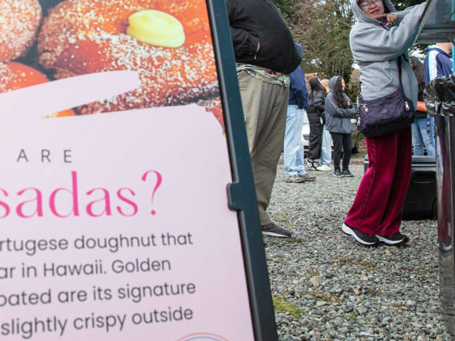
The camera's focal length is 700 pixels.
In camera coordinates, the khaki pants located at (263, 133) has a depth of 4.34 metres.
The khaki pants located at (263, 133) and the person standing in line located at (258, 67) are 0.43 metres apart.
The woman in gray hooded jacket located at (381, 81) appears at a camera distance of 4.45 metres.
